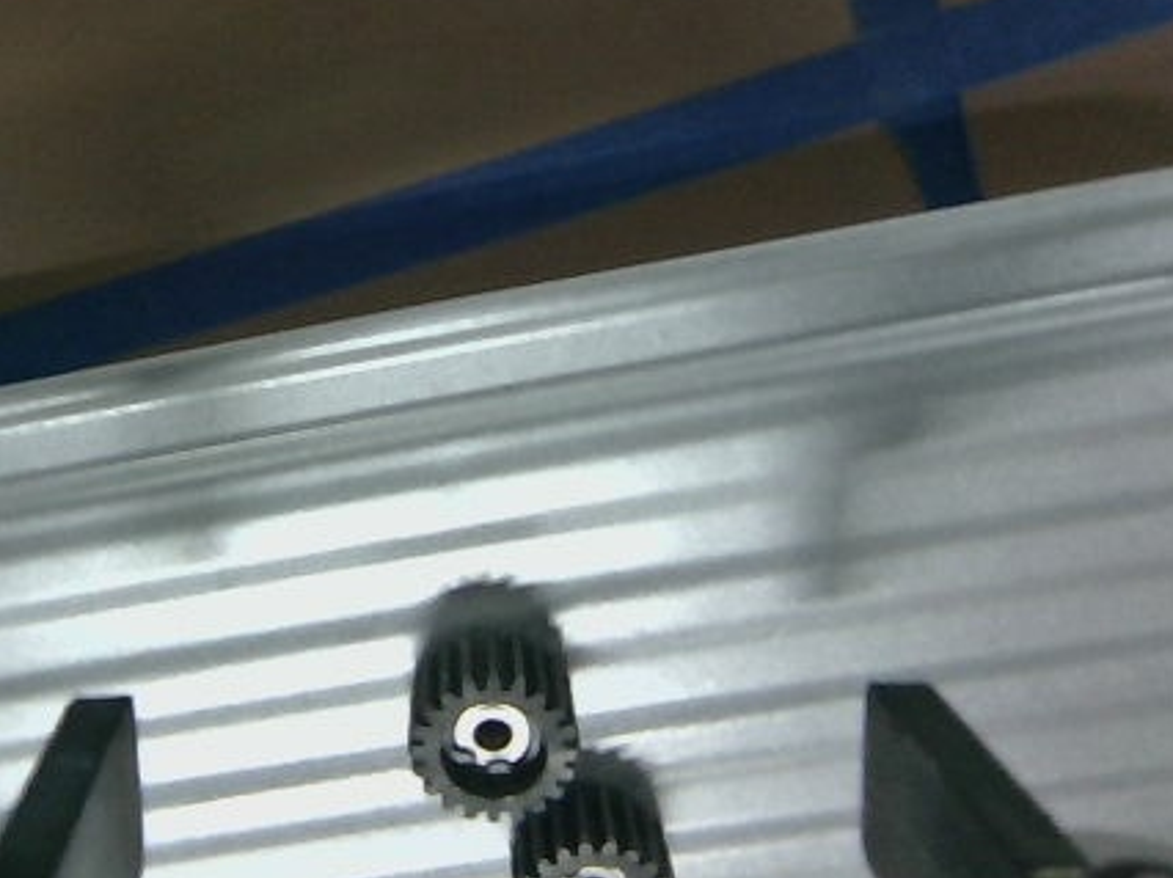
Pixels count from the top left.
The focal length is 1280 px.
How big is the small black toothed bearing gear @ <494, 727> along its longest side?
2.9cm
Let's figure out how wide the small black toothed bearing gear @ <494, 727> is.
2.1cm
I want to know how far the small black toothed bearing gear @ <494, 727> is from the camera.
16.8cm
